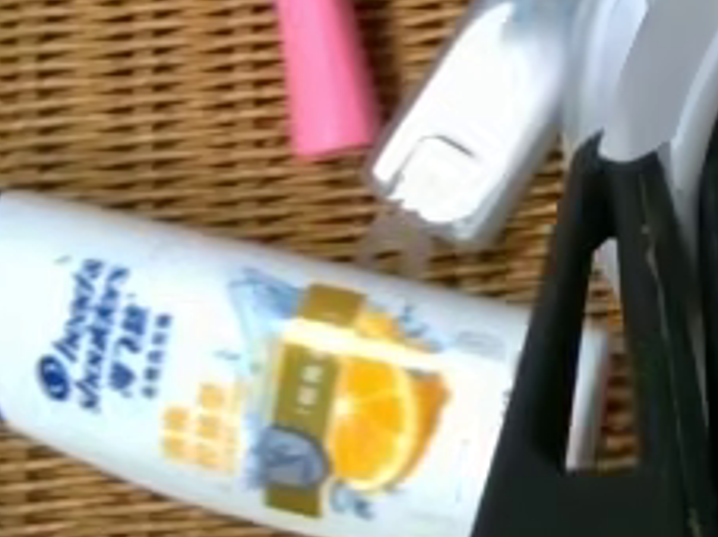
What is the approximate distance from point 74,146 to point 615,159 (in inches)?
8.40

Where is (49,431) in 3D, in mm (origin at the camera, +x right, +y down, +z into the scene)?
(-66, 35, 252)

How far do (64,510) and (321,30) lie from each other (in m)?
0.135

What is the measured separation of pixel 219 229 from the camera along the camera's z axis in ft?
0.913

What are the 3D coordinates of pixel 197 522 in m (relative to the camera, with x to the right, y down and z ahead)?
(-0.037, 0.062, 0.271)

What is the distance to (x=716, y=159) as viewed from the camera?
0.102 meters

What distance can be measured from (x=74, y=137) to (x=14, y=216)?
4.3 cm

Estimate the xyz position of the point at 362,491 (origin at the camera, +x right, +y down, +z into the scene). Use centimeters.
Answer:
(0.2, 4.7, 22.7)

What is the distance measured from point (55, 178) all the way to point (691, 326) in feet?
0.758

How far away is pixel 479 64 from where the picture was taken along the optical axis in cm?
24.9

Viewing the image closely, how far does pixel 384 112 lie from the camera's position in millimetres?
269

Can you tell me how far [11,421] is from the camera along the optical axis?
0.256 m

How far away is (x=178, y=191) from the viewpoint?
0.924ft

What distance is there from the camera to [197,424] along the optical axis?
0.778ft

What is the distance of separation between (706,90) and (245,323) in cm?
14.8

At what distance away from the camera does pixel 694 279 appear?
0.094 meters

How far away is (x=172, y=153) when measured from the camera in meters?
0.283
